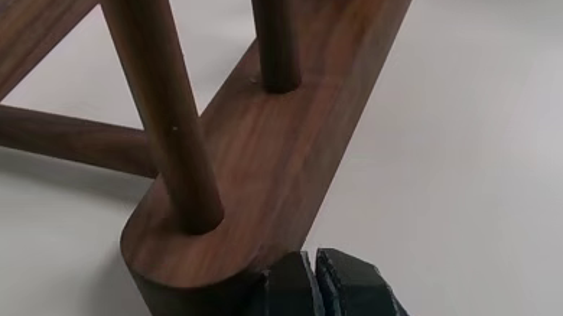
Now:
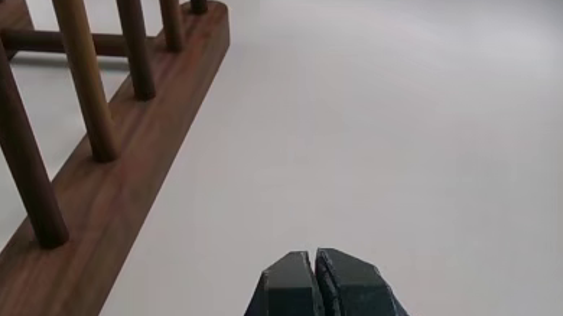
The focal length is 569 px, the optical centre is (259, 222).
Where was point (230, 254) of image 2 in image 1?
[497, 127]
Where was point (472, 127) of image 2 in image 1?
out of view
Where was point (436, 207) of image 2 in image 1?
out of view
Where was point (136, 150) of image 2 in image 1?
out of view
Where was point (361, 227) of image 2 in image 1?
out of view
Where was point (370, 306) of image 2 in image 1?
on the gripper
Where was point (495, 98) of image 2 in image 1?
out of view
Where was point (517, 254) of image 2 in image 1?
out of view
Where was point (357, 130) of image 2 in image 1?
out of view
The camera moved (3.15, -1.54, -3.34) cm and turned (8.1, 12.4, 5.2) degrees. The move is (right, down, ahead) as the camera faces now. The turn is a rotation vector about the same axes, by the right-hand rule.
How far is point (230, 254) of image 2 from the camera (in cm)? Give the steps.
Match in image 1: (497, 127)
Lens distortion: small
Without the rotation = (497, 127) rotated by (-8.1, -12.4, -5.2) degrees = (355, 198)
Shift in x = 355 - 230 = 125 px
Pixels from centre = 355 - 259 = 96 px
Depth = (focal length × move right - pixels from centre × move ahead) / shift = (569 × 3.15 - 96 × (-3.34)) / 125 = (1792.35 - (-320.64)) / 125 = 2112.99 / 125 = 16.9 cm
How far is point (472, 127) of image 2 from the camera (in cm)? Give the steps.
Match in image 1: out of view, so can't triangulate
Depth ≈ 21.1 cm
